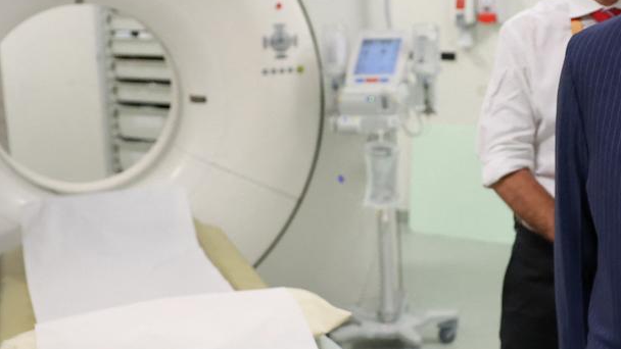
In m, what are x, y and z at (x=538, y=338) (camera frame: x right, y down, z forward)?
(0.40, 0.29, 1.64)

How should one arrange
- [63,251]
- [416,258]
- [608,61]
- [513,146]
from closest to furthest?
1. [608,61]
2. [513,146]
3. [63,251]
4. [416,258]

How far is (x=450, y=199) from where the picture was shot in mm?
4343

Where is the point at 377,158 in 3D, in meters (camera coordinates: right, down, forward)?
(0.22, -0.05, 3.08)

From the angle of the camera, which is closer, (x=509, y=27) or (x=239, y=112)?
(x=509, y=27)

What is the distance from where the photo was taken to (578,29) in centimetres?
158

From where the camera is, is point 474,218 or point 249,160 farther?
point 474,218

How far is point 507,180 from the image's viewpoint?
5.15 feet

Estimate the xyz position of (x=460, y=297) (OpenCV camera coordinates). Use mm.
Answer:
(592, 487, 3739)

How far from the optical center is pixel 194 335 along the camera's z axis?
1.78 meters

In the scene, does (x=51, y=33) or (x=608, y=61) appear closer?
(x=608, y=61)

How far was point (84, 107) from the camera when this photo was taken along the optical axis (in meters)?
4.89

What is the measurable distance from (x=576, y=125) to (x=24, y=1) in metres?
2.02

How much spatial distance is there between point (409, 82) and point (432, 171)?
4.38 ft

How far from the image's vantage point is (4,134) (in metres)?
4.79

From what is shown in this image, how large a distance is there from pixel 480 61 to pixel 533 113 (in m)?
3.10

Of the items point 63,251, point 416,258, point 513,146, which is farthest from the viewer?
point 416,258

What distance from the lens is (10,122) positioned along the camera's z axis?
4813mm

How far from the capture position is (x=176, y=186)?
2.86m

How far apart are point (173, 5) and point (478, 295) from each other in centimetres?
172

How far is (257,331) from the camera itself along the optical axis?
180 cm

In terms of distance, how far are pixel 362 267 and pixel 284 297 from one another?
142 centimetres

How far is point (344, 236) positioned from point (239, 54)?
2.45 ft
